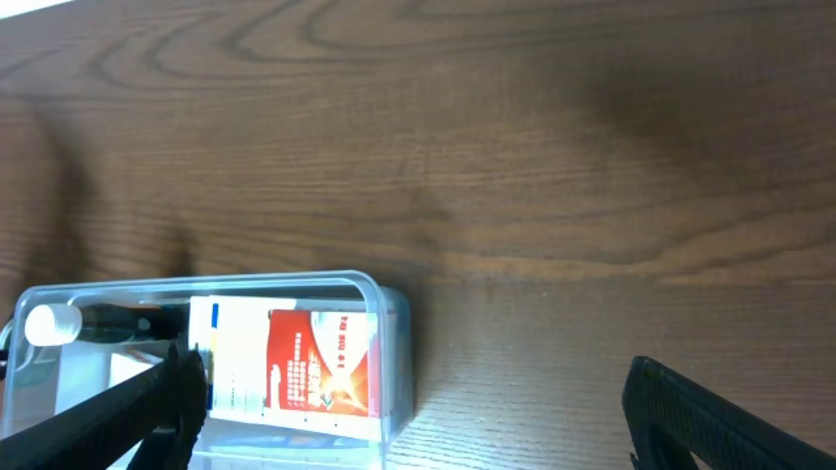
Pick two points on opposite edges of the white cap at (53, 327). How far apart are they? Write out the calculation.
Real size ≈ 3.0 cm
Edges: (53, 304), (53, 345)
Apparent size = 345 - 304 = 41 px
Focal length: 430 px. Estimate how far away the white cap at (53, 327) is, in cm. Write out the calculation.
Depth = focal length · real size / apparent size = 430 · 3.0 / 41 = 31.5 cm
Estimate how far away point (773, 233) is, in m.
0.274
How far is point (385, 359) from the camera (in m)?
0.282
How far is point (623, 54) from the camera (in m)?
0.318
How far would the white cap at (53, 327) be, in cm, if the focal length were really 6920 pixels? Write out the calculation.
Depth = focal length · real size / apparent size = 6920 · 3.0 / 41 = 506.3 cm
